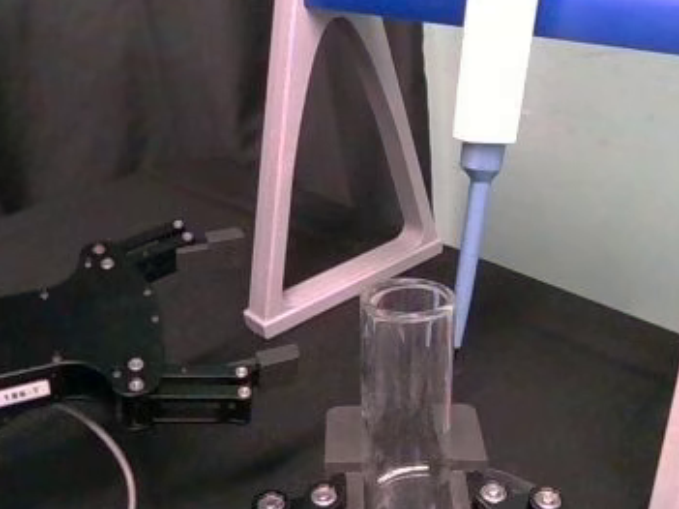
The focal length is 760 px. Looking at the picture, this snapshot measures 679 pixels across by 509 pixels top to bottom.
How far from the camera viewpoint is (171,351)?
50.3 cm

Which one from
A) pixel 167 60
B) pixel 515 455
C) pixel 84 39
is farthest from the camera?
pixel 167 60

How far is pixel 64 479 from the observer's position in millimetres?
407

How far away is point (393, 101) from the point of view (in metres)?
0.51

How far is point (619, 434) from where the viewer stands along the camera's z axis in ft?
1.36

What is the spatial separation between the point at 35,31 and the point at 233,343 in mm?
370

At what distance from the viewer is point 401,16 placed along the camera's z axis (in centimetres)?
38.9

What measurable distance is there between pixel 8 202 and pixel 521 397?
518mm

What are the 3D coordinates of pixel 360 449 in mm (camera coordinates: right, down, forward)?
(4, 38, 151)

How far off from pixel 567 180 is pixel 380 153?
222 millimetres

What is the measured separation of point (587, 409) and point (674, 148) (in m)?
0.40

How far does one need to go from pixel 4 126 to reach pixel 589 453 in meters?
0.57

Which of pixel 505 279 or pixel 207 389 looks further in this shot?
pixel 505 279

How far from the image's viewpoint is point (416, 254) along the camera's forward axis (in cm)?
58.4

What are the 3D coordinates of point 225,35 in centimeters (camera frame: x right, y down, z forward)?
(-11.8, -22.6, 77.2)

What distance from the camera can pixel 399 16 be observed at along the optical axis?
389 mm

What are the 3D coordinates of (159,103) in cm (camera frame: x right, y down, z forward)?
(-18.4, -15.4, 76.9)

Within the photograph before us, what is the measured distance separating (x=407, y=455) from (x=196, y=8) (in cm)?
67.8

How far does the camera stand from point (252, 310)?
517 millimetres

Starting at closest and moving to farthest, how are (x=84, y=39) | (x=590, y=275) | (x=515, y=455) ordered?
(x=515, y=455) → (x=84, y=39) → (x=590, y=275)

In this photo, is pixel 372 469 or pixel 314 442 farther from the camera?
pixel 314 442

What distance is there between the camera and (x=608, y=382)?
0.45 meters

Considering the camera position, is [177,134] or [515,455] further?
[177,134]
